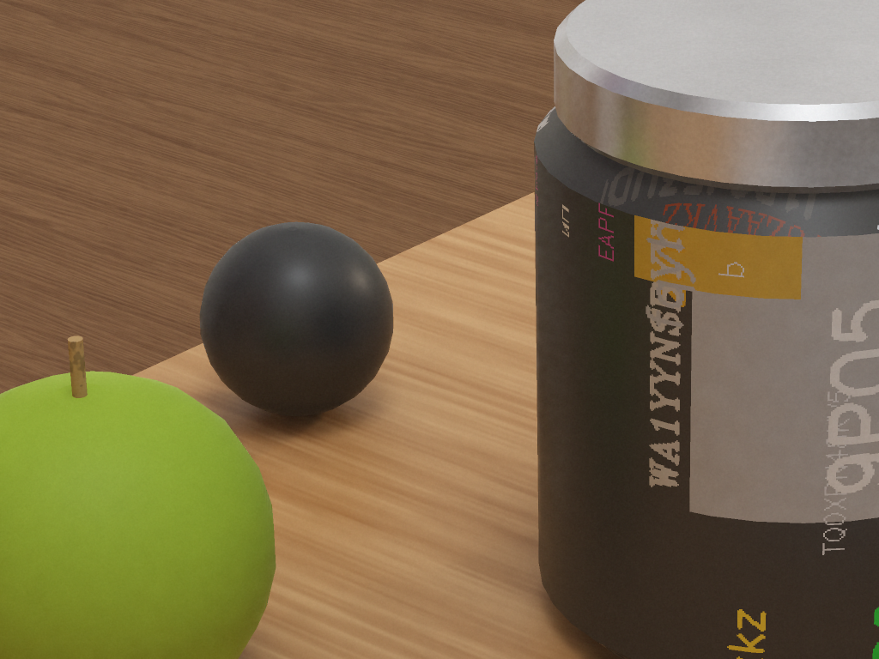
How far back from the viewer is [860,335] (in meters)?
0.470

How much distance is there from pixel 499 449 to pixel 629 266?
0.407 feet

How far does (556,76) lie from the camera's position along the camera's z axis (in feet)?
1.622

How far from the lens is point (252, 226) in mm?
2969

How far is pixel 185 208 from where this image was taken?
302.0 cm

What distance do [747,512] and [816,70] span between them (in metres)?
0.073

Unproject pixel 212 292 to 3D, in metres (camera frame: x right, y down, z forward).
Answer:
(-0.046, -0.008, 0.598)

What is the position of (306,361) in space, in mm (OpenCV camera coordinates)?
(-27, 6, 589)

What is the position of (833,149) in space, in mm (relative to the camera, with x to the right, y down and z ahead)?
(61, -28, 461)

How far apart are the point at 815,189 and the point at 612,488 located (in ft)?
0.217

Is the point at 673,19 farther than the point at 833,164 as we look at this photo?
Yes

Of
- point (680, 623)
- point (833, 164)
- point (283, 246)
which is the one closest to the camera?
point (833, 164)

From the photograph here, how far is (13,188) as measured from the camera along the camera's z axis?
308.3 cm

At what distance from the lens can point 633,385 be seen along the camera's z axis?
0.486 metres

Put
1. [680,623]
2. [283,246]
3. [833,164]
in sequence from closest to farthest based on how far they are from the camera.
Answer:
1. [833,164]
2. [680,623]
3. [283,246]

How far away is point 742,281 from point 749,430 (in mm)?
26

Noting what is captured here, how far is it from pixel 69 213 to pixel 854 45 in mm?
2569

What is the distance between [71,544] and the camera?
470mm

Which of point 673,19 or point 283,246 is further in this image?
point 283,246

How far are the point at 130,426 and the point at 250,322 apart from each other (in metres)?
0.110

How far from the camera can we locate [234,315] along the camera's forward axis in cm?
59.1

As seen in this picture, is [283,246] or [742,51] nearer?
[742,51]

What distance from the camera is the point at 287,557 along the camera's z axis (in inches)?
21.87
